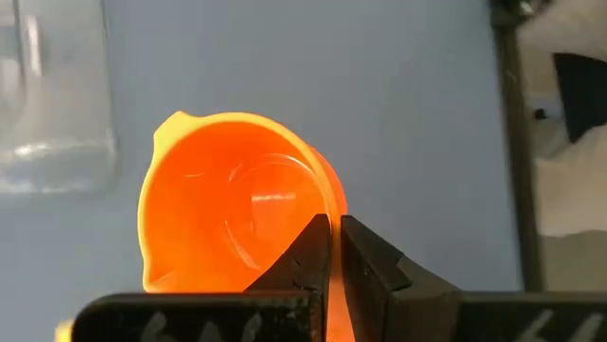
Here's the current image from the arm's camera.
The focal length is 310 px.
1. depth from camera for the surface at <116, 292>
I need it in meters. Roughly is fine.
0.24
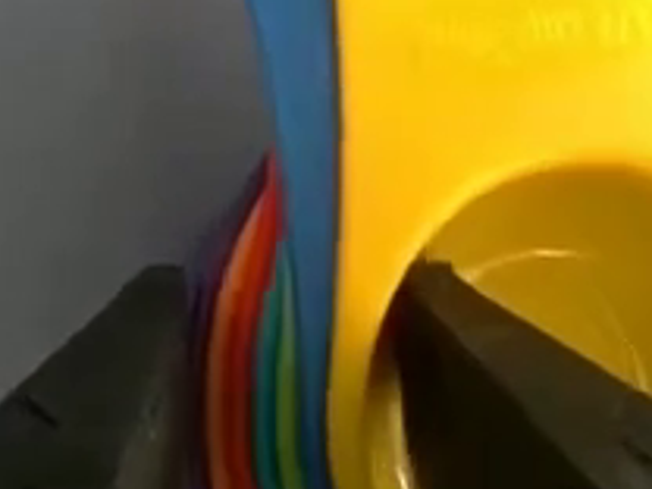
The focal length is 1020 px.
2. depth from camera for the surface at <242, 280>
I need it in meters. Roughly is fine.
0.10
